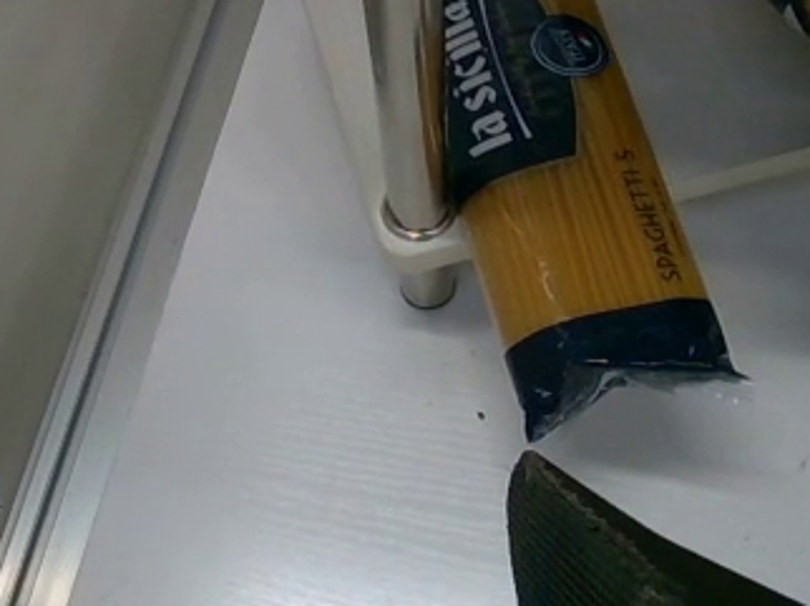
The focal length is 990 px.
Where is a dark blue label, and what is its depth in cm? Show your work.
Location: (567, 44)
Edge pixels: (543, 22), (595, 73)
Apparent size = √((595 - 543)² + (73 - 22)²) = 73 px
Real size ≈ 3.0 cm
Distance = focal length × real size / apparent size = 990 × 3.0 / 73 = 40.7 cm
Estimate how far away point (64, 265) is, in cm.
50.9
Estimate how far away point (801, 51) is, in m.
0.40
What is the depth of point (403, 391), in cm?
44.1
